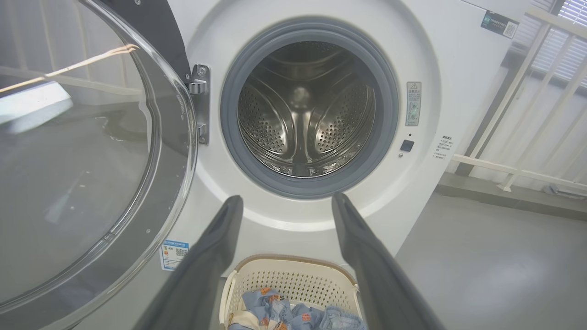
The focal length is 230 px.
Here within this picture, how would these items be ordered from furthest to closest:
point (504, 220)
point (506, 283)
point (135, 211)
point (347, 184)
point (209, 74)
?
point (504, 220)
point (506, 283)
point (347, 184)
point (209, 74)
point (135, 211)

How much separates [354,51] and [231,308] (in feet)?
1.715

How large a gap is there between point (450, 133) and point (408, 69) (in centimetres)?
14.5

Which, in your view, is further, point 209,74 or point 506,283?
point 506,283

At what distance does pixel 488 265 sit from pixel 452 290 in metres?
0.277

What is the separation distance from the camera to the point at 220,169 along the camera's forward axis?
0.452 metres

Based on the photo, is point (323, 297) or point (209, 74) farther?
point (323, 297)

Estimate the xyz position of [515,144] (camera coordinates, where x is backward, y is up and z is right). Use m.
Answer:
(-1.242, 0.091, 1.264)

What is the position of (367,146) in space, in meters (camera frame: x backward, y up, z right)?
(-0.450, 0.026, 0.147)

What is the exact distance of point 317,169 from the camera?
49.2cm

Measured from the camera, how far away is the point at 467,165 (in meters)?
1.411

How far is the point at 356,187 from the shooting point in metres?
0.488

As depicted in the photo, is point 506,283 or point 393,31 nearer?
point 393,31

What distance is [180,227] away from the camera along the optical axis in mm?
499

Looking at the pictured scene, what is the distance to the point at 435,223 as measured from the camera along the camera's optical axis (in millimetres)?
1050

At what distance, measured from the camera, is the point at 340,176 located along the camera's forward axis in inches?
18.96

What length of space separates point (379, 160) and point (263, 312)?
0.408m

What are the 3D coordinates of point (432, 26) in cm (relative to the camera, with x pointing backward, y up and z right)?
(-33.4, 20.1, 21.1)

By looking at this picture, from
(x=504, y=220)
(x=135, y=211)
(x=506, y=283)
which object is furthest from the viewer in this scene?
(x=504, y=220)

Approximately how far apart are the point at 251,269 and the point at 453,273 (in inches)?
28.70

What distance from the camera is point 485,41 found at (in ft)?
1.125

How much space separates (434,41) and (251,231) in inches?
19.37

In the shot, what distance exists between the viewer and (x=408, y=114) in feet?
1.361
